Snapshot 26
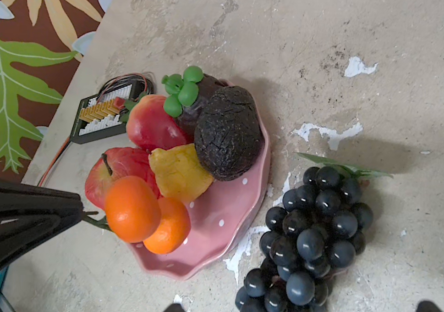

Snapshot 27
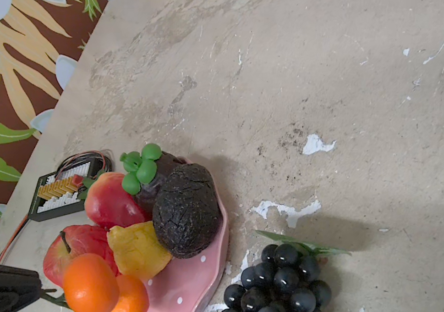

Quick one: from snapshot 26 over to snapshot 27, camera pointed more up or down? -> Up
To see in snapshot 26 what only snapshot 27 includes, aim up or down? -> Up
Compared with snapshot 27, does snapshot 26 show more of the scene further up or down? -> Down
